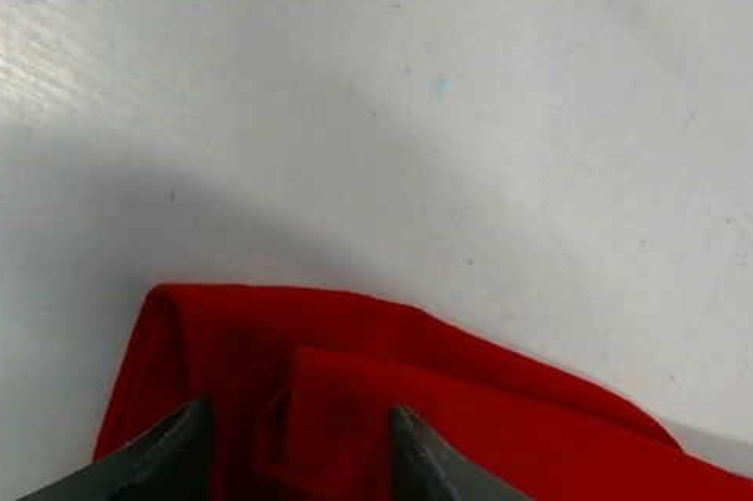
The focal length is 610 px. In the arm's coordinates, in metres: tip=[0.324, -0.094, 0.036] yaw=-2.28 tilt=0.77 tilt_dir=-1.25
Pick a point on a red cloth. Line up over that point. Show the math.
Red cloth: pixel (303, 369)
Where the gripper would land: (286, 404)
Offset right in the picture ~ 0.004 m
Offset up in the picture ~ 0.009 m
Picture right, in the arm's axes = (cos(yaw), sin(yaw)) = (cos(-2.28), sin(-2.28)) = (-0.651, -0.759)
Picture up, in the arm's axes = (-sin(yaw), cos(yaw)) = (0.759, -0.651)
Move = offset right * picture right + offset up * picture up = 0.004 * (-0.651, -0.759) + 0.009 * (0.759, -0.651) = (0.004, -0.009) m
Goal = tip + move = (0.324, -0.094) + (0.004, -0.009) = (0.328, -0.103) m
Length of the move = sqrt(0.004**2 + (-0.009)**2) = 0.010 m
Already lined up (within 0.02 m)? 0.010 < 0.02, so yes
